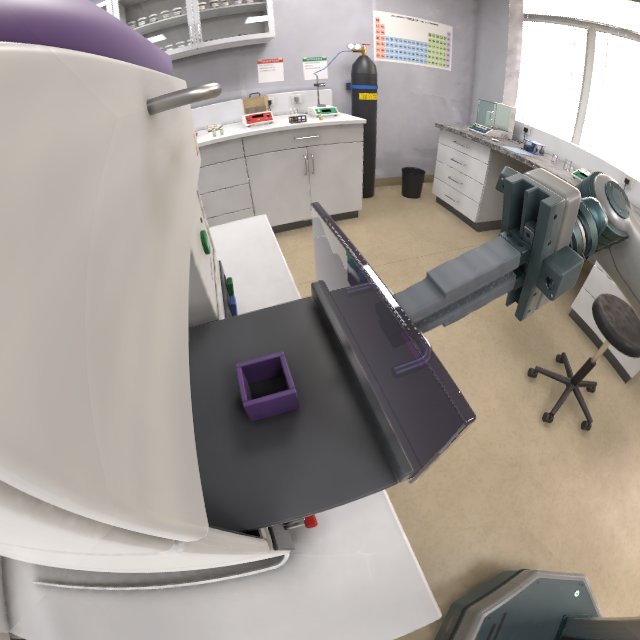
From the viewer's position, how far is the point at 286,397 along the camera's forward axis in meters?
0.199

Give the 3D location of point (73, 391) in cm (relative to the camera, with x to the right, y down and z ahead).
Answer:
(-3.5, 1.0, 3.2)

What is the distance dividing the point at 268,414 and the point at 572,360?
1.849m

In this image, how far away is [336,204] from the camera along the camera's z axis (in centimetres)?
218.4

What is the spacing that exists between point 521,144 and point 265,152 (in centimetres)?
204.9

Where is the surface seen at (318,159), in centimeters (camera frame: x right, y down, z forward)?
(-1.0, -112.2, 188.4)

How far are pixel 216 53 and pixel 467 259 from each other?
2.612 metres

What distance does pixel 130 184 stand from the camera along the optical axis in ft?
0.230

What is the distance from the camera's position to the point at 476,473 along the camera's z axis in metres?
0.972

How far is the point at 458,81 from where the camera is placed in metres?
2.189

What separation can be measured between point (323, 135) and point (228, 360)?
1993mm

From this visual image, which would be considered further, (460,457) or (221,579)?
(460,457)

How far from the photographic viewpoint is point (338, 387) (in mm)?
227

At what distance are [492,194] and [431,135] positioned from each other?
1.162 meters

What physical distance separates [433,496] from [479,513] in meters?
0.208

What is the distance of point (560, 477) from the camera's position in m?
0.874

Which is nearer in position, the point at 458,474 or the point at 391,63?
the point at 458,474

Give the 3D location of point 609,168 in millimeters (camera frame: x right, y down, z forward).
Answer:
(2015, -1054, 1175)

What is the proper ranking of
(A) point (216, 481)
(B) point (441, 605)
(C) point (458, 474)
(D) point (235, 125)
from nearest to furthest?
1. (A) point (216, 481)
2. (B) point (441, 605)
3. (C) point (458, 474)
4. (D) point (235, 125)

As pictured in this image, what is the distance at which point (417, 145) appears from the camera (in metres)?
2.663

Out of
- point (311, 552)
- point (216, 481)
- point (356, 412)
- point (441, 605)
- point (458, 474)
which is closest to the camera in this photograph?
point (216, 481)

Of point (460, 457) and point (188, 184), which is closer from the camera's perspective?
point (188, 184)

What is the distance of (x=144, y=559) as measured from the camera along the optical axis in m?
0.071
